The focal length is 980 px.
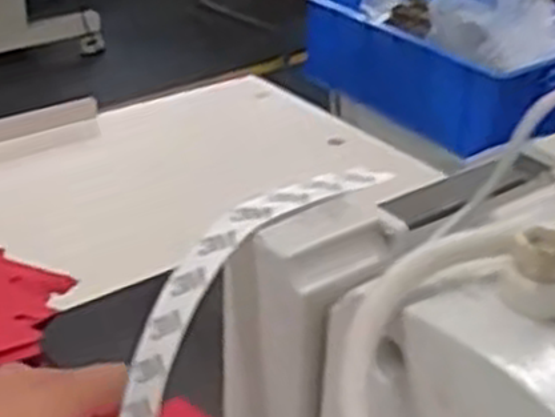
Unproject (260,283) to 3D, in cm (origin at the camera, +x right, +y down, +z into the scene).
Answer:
(-0.6, 2.4, 31.8)

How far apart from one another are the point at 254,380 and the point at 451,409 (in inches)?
3.80

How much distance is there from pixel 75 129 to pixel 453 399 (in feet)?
2.50

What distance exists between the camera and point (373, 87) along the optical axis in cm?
183.6

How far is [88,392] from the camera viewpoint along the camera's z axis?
1.563 feet

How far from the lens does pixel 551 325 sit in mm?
258

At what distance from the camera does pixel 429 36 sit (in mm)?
1656

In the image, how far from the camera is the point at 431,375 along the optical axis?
26.2cm

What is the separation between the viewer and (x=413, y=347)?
0.27m

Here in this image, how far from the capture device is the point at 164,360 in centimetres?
31.6

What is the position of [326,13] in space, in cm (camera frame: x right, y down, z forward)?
(8.9, -35.6, 181.4)

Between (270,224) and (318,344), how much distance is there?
41 millimetres

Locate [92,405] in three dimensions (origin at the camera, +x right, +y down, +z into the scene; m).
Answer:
(-0.090, 0.096, 0.476)

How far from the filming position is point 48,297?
71.8 centimetres

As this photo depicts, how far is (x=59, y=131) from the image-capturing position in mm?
968
